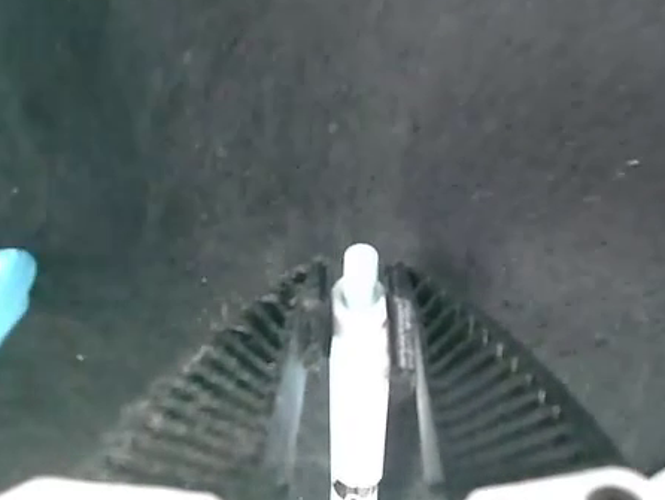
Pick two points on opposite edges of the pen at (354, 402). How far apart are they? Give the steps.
Real span: about 1.1 cm
Edge pixels: (330, 402), (388, 402)
Apparent span = 388 - 330 = 58 px
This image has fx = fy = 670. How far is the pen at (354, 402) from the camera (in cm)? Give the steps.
Depth = focal length * real span / apparent span = 670 * 1.1 / 58 = 12.7 cm
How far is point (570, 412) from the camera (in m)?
0.093
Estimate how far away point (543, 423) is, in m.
0.092
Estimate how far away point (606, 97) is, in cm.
13.4
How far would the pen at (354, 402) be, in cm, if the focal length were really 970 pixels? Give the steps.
Depth = focal length * real span / apparent span = 970 * 1.1 / 58 = 18.4 cm
